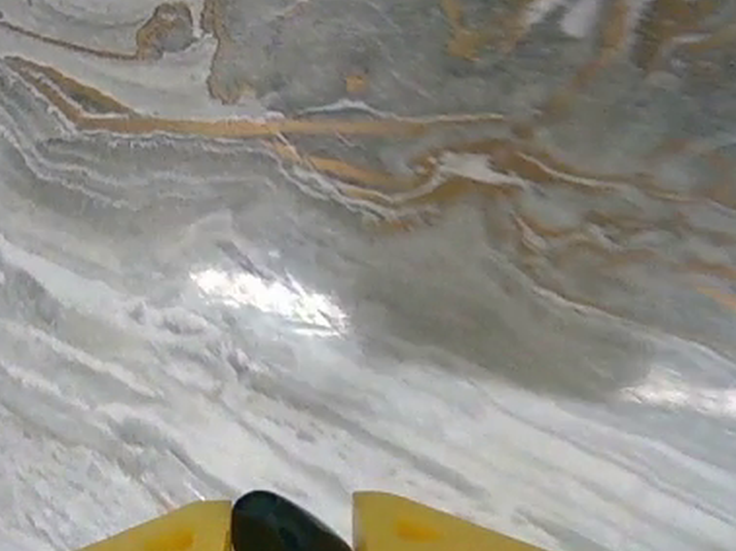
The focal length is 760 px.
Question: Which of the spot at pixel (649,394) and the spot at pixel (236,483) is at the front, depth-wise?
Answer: The spot at pixel (649,394).

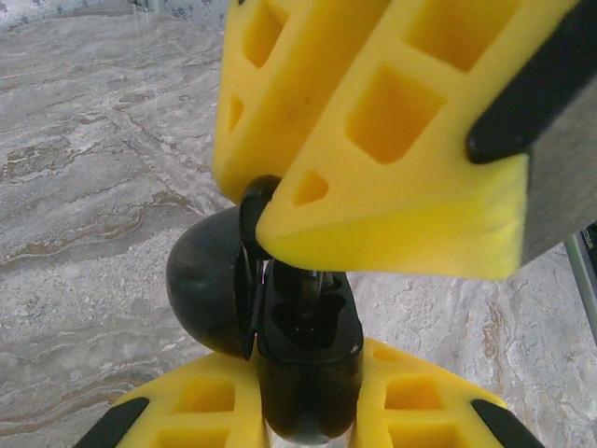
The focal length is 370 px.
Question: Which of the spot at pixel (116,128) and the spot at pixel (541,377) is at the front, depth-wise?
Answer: The spot at pixel (541,377).

